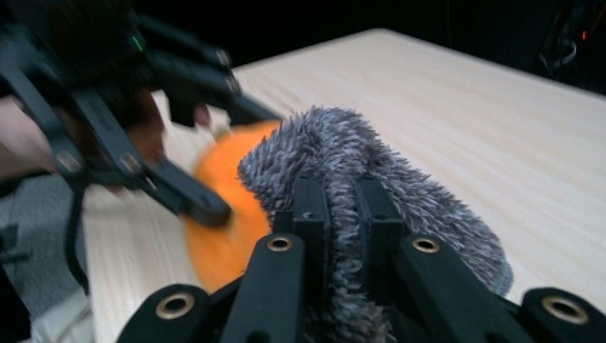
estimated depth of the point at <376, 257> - 0.07 metres
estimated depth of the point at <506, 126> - 0.37 metres
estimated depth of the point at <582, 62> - 1.35 metres
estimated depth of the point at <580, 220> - 0.26 metres
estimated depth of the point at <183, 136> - 0.39 metres
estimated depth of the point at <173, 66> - 0.17 metres
